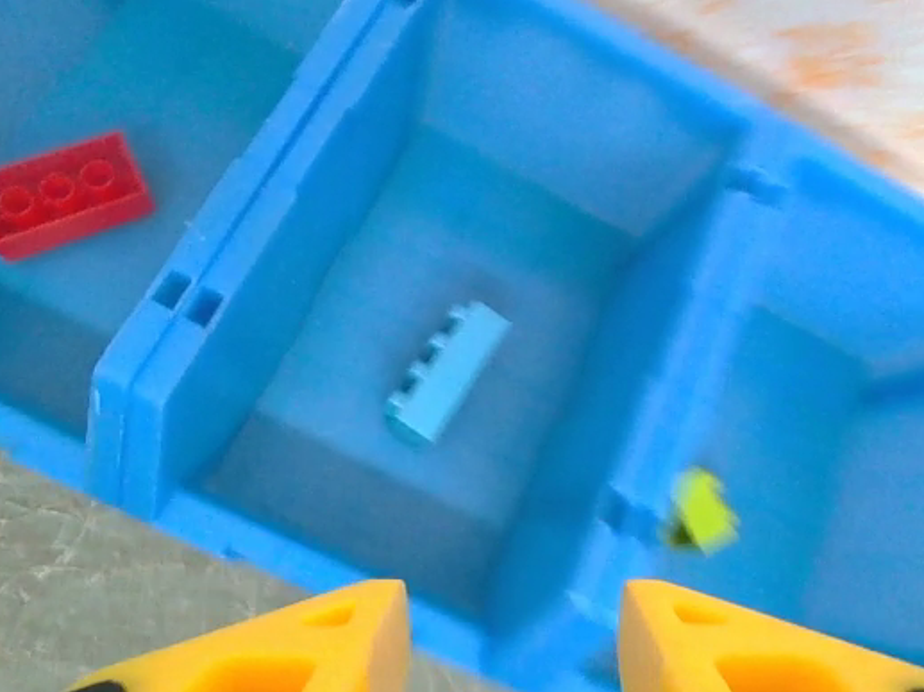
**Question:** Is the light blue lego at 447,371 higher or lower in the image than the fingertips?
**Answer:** higher

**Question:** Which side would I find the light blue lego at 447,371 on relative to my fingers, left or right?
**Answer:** left

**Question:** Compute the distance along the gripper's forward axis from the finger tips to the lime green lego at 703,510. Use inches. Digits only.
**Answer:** 7.2

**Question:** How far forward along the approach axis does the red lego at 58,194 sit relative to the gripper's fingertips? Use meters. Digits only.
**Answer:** 0.223

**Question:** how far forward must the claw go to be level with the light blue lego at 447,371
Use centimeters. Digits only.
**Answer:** 19.7

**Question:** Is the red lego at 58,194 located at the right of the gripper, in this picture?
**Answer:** no

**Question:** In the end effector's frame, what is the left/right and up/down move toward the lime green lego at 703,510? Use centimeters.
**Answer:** 8.4 to the right, 12.7 down

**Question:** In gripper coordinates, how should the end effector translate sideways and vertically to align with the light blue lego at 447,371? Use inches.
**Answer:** 1.1 to the left, 2.6 down

